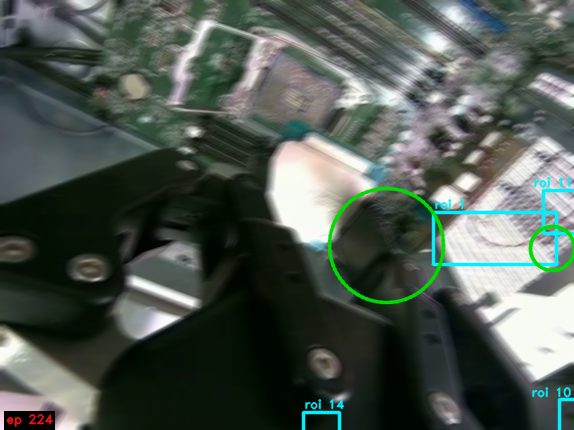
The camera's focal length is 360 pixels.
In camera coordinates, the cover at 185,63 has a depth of 21.4 cm.
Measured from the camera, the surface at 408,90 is 27.0 cm away.
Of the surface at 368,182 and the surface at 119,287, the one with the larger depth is the surface at 368,182.
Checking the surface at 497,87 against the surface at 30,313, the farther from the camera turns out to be the surface at 497,87.
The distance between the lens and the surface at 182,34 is 25.4 cm.
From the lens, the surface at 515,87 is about 26.9 cm away.
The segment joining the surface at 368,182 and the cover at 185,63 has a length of 14.2 cm.
